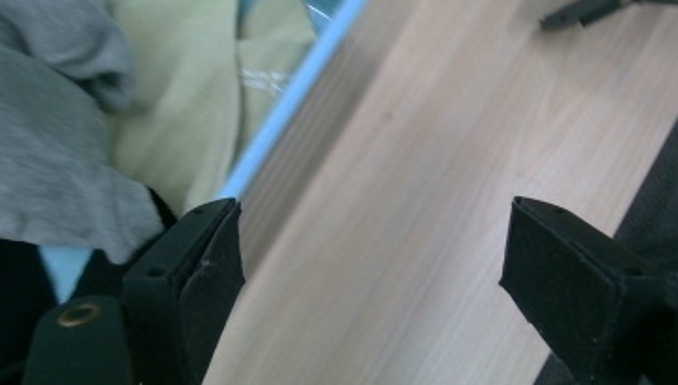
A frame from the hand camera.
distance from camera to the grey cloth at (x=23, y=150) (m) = 0.152
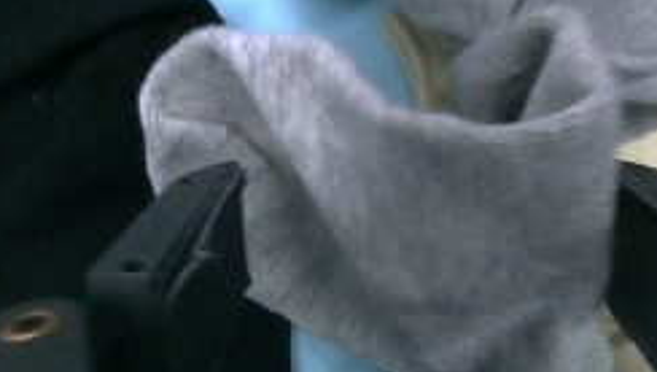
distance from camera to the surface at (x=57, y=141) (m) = 0.122
